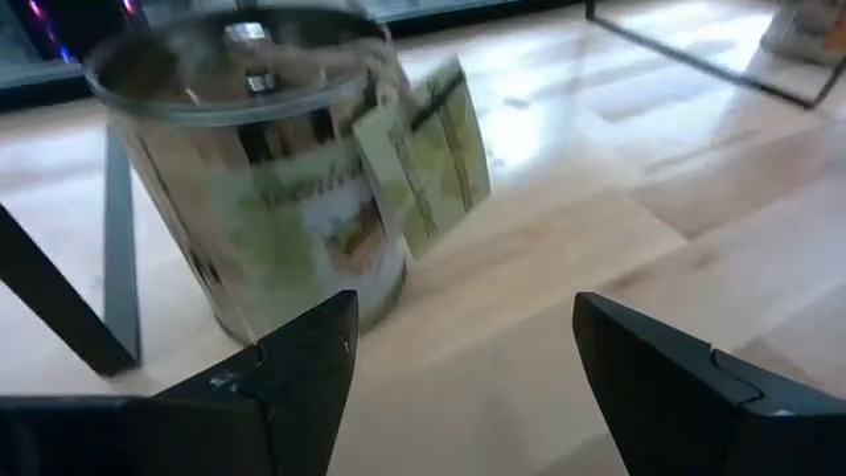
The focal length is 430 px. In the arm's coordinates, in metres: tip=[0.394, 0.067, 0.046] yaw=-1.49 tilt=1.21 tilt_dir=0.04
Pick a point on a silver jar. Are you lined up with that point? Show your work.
Silver jar: pixel (265, 172)
Where the gripper would land if lowered straight down: (443, 413)
Gap right in the picture ≈ -0.052 m
Gap up in the picture ≈ 0.018 m
Picture right, in the arm's axes = (cos(yaw), sin(yaw)) = (cos(-1.49), sin(-1.49)) = (0.081, -0.997)
Picture up, in the arm's axes = (-sin(yaw), cos(yaw)) = (0.997, 0.081)
Move = gap right · picture right + gap up · picture up = -0.052 · (0.081, -0.997) + 0.018 · (0.997, 0.081) = (0.014, 0.053) m
New position = tip + move = (0.394, 0.067) + (0.014, 0.053) = (0.408, 0.120) m
Length of the move = √(0.014² + 0.053²) = 0.055 m
Lined up (within 0.02 m)? 0.055 ≥ 0.02, so no
